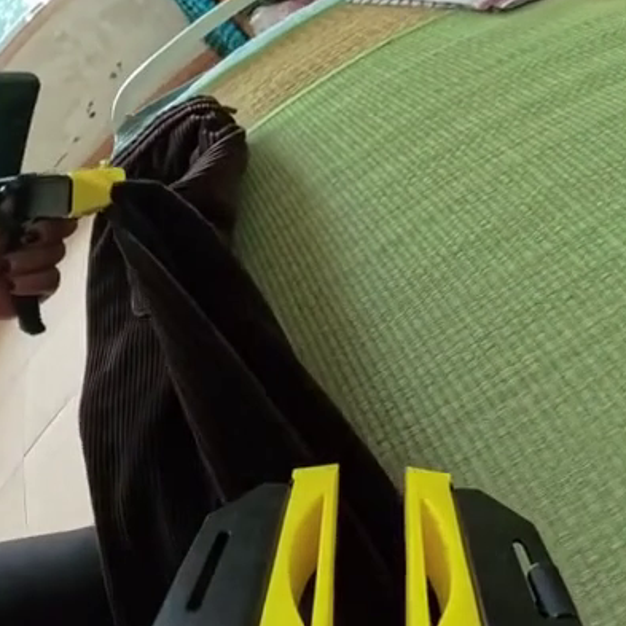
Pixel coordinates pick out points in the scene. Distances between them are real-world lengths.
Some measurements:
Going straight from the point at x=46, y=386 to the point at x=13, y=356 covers 92.0 centimetres.
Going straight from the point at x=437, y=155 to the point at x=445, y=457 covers 33.0 centimetres.
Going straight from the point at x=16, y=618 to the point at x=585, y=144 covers 75.2 centimetres.
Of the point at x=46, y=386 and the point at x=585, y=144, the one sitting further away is the point at x=46, y=386.
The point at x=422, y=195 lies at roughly 44.9 centimetres from the camera.
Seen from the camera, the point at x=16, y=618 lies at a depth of 35.1 centimetres.
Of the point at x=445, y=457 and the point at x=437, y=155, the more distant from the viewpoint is the point at x=437, y=155.
